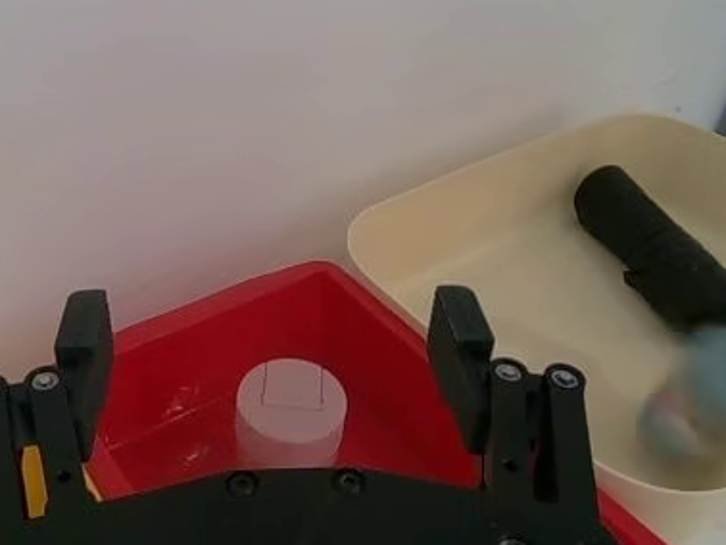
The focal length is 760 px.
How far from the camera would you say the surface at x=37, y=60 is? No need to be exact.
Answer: 13 inches or so.
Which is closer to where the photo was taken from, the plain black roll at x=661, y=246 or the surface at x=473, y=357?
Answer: That's the surface at x=473, y=357.
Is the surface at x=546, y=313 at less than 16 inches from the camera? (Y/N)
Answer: N
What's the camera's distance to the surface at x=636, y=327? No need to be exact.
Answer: I'd say 22 inches.
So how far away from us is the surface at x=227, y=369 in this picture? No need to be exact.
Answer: Close to 17 inches.
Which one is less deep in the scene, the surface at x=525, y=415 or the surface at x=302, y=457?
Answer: It's the surface at x=525, y=415.
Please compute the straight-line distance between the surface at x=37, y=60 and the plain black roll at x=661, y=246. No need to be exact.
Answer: ~17 inches
